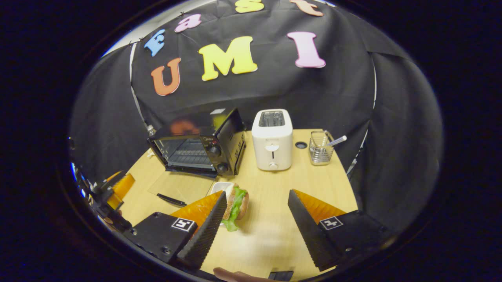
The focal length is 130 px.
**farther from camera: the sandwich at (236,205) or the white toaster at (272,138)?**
The white toaster

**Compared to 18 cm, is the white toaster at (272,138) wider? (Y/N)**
N

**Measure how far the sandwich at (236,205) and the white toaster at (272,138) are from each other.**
About 229 mm

